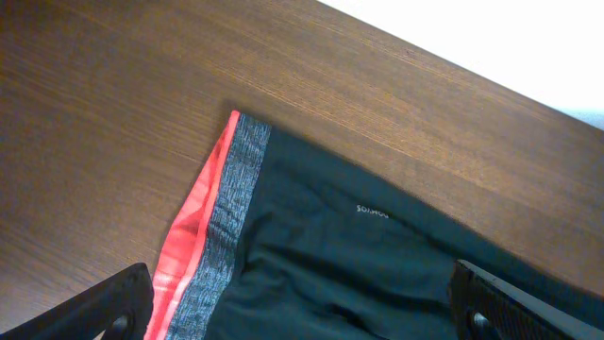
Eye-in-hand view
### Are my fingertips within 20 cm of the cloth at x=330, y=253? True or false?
False

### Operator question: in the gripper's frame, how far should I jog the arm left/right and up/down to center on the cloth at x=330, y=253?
3.0 cm right and 15.7 cm down

